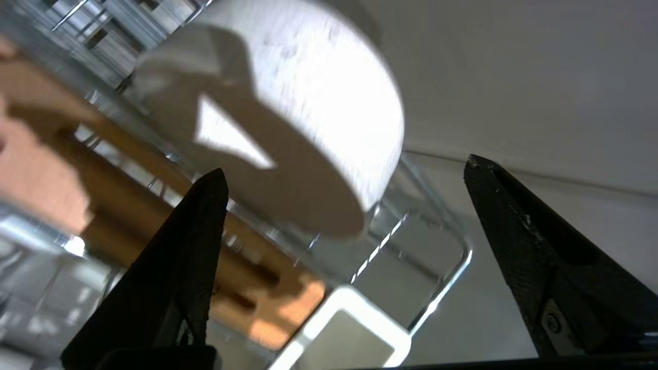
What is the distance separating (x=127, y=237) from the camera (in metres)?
0.142

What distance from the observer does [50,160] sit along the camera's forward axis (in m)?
0.126

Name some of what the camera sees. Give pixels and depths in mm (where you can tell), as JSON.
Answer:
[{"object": "cream-white bowl", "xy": [318, 87]}, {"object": "wooden strip", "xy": [134, 205], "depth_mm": 139}]

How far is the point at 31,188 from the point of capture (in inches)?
4.92

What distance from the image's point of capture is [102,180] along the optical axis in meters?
0.133

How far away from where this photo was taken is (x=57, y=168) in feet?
0.415

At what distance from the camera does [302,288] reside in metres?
0.171

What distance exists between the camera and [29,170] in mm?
124
